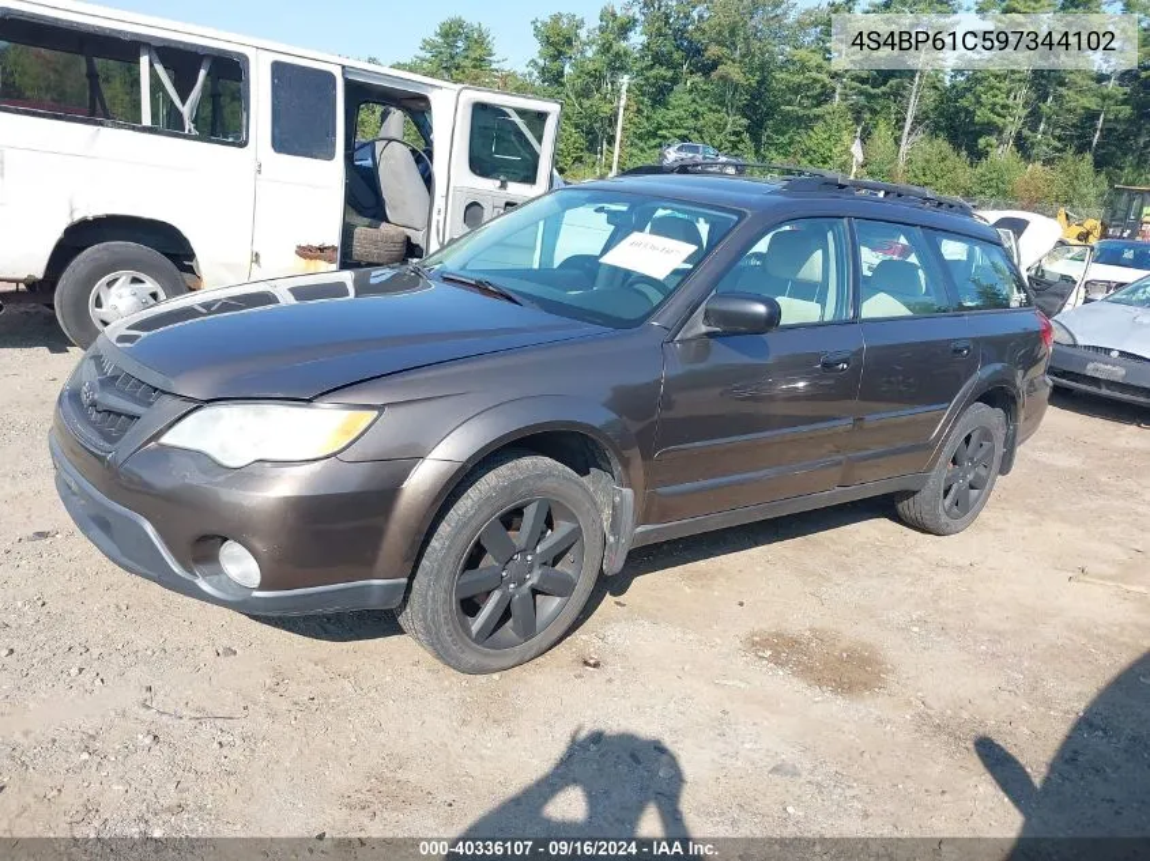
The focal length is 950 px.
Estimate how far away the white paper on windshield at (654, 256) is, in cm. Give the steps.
Opposite edges: (599, 261), (697, 247)
Real span: about 38.9 cm
Span in pixels = sqrt((697 - 599)^2 + (261 - 247)^2) = 99 px
Distance = focal length * real span / span in pixels = 950 * 38.9 / 99 = 373.3 cm
